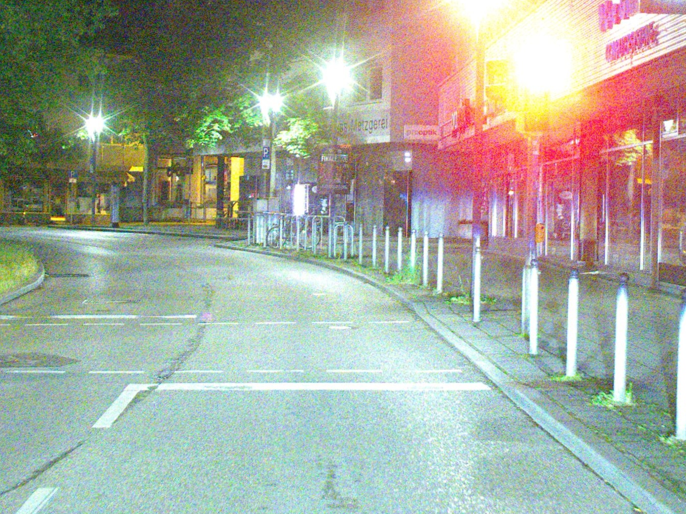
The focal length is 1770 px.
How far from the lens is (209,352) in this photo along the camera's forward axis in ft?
58.5

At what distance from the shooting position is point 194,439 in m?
11.3

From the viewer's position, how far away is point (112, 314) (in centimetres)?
2330

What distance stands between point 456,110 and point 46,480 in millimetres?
43259

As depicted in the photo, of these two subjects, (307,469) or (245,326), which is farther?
(245,326)

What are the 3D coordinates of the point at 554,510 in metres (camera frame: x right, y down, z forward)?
(1.06, 1.26, 8.92)

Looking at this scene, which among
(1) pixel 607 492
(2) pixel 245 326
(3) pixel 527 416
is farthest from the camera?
(2) pixel 245 326

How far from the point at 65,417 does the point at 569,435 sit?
360 centimetres

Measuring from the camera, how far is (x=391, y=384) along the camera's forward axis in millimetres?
14869

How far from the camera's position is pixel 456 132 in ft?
171

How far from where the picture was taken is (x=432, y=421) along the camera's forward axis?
12.4 meters

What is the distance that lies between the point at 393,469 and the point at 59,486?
191 centimetres

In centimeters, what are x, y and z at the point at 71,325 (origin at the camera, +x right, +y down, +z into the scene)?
(-331, 83, 2164)

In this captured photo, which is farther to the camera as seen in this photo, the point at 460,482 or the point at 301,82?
the point at 301,82

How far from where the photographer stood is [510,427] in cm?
1210

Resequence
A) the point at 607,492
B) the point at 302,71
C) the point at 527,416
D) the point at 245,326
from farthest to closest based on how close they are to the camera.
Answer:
1. the point at 302,71
2. the point at 245,326
3. the point at 527,416
4. the point at 607,492

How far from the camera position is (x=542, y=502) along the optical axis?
9107 mm

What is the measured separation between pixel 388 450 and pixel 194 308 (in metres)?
13.9

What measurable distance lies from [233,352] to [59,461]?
746cm

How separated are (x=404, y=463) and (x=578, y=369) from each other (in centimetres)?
539

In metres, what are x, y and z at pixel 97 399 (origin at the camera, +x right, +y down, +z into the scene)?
(-1.88, 1.09, 13.62)

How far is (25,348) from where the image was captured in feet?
60.4
